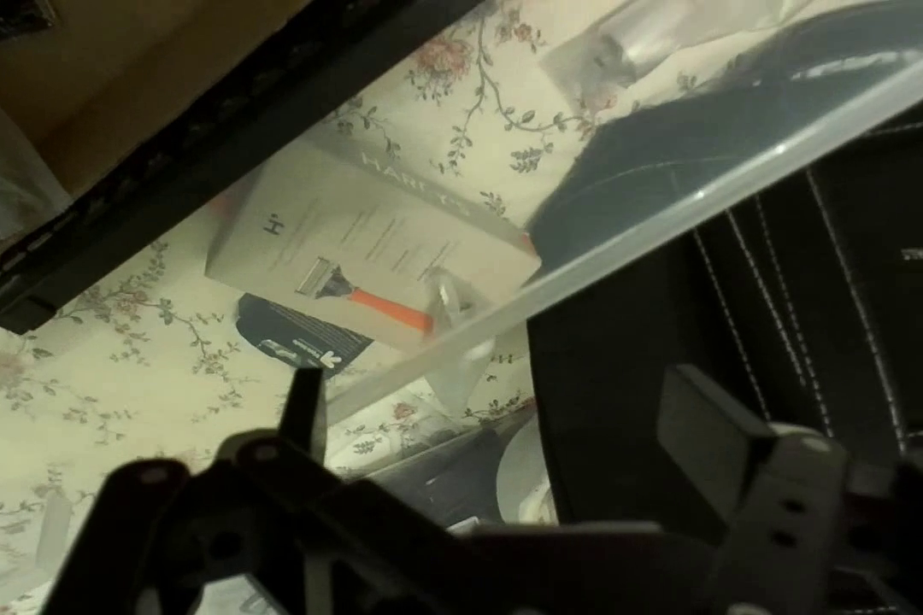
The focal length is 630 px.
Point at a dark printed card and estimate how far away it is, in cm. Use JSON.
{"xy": [299, 333], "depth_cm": 47.4}
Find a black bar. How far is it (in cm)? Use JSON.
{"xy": [214, 161], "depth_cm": 26.9}
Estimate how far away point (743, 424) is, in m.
0.13
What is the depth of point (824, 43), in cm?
38.2
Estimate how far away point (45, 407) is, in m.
0.50
